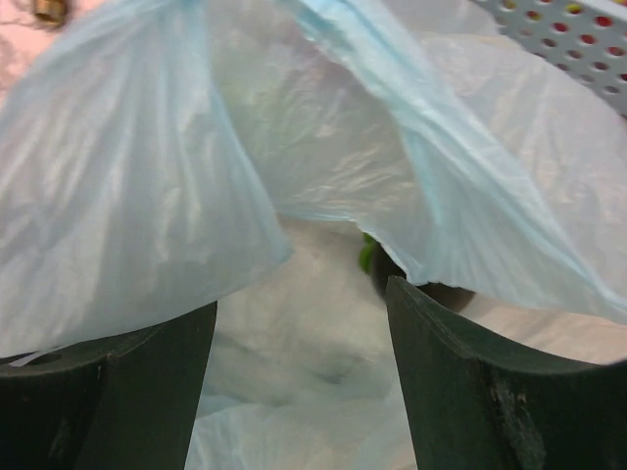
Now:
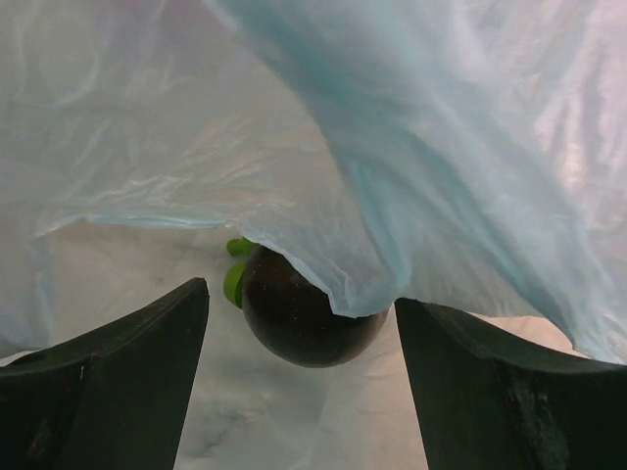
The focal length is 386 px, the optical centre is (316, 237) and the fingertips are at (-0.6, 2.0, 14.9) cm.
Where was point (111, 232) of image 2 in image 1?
[290, 222]
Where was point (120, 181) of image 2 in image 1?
[301, 189]
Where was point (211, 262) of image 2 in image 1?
[349, 246]
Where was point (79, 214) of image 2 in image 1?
[276, 210]
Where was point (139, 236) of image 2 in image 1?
[307, 225]
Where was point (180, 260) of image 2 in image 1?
[330, 243]
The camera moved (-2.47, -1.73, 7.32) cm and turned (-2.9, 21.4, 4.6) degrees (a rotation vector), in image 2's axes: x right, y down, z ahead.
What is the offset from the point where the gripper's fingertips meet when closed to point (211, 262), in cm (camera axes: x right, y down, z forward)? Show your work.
Same point in image 1: (349, 246)
Lens distortion: small
With the camera's turn undone = (349, 246) rotated by (2.9, -21.4, -4.6) degrees = (202, 229)
Parallax in y = 229 - 262 = -33 px
Pixels from centre = 229 - 237 = -8 px
Depth = (focal length * move down - pixels from centre * move ahead) / parallax = (386 * (-1.73) - (-8) * 7.32) / (-33) = (-667.78 - (-58.56)) / (-33) = -609.22 / (-33) = 18.5 cm
Right of the camera = (x - centre x) * depth / focal length = (211 - 316) * 18.5 / 386 = -5.0 cm
Down from the camera = (y - centre y) * depth / focal length = (262 - 237) * 18.5 / 386 = 1.2 cm
From the fingertips = (right, down, depth) - fingertips = (-5.0, 1.2, 18.5) - (-0.6, 2.0, 14.9) = (-4.4, -0.8, 3.6) cm
Would the fingertips close on that exact spot? no
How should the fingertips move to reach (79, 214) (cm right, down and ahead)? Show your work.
Same point in image 1: (276, 210)
Lens distortion: small, but the shift is too small to rely on once the turn is undone
Depth: about 17.5 cm
Right of the camera: about -10.9 cm
Down from the camera: about -1.0 cm
From the fingertips = (right, down, depth) - fingertips = (-10.9, -1.0, 17.5) - (-0.6, 2.0, 14.9) = (-10.3, -3.0, 2.6) cm
Would the fingertips close on that exact spot? no
